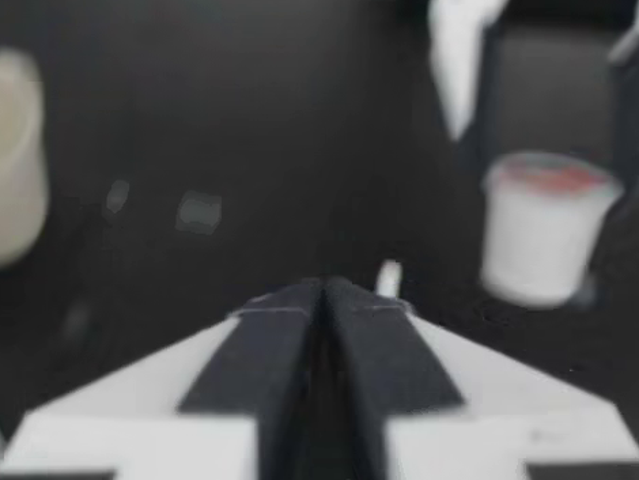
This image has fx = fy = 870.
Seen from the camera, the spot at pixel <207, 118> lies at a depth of 50.6 cm.
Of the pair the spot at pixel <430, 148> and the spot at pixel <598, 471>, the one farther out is the spot at pixel <430, 148>.
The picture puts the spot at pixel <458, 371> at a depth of 7.8 cm.
